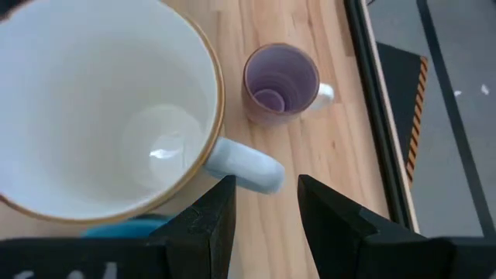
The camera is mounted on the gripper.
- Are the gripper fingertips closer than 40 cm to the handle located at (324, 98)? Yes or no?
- Yes.
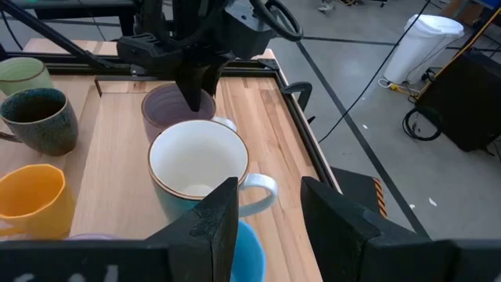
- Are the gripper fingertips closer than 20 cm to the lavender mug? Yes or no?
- No.
